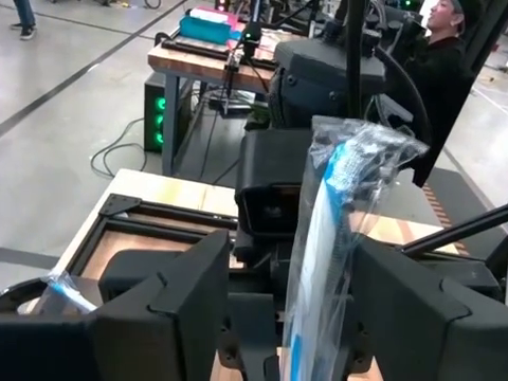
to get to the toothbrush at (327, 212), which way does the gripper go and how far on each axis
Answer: right 0.3 inches, up 0.7 inches, back 0.3 inches
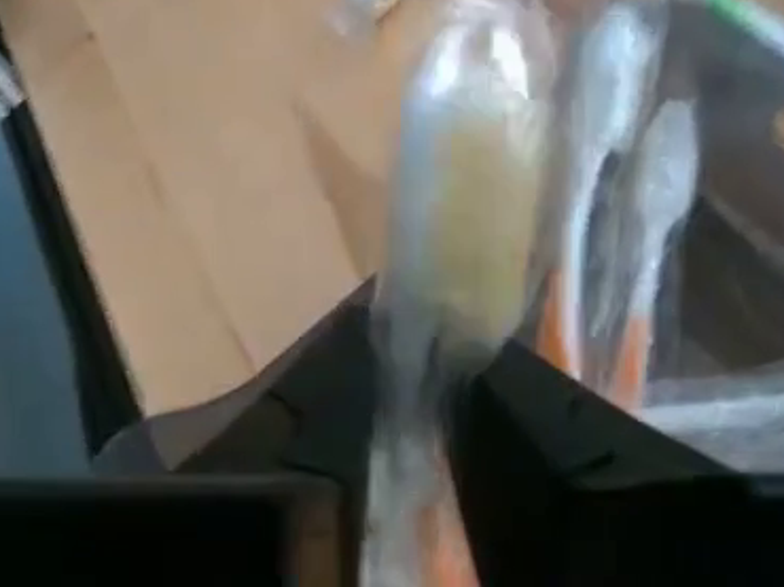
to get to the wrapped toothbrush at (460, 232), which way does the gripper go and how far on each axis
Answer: right 0.1 inches, up 0.9 inches, back 0.7 inches
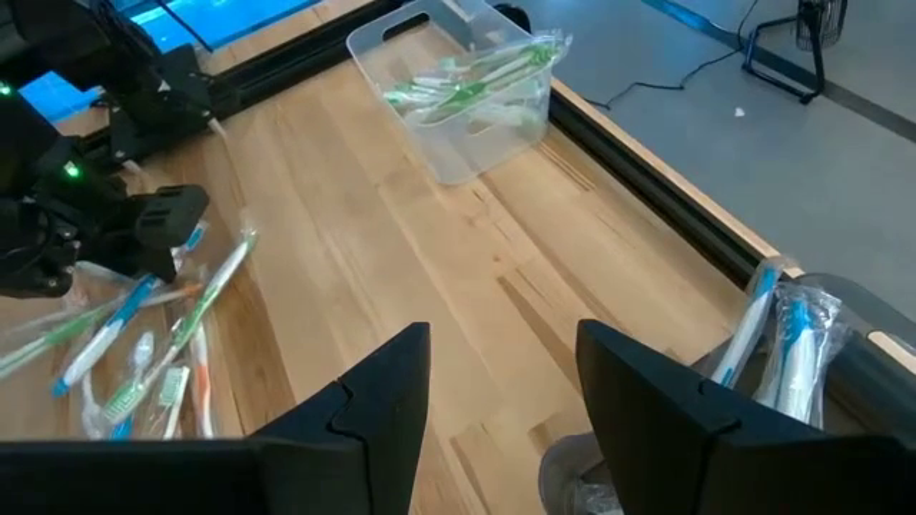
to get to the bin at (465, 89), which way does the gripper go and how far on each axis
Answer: left 0.5 inches, up 2.0 inches, forward 14.4 inches
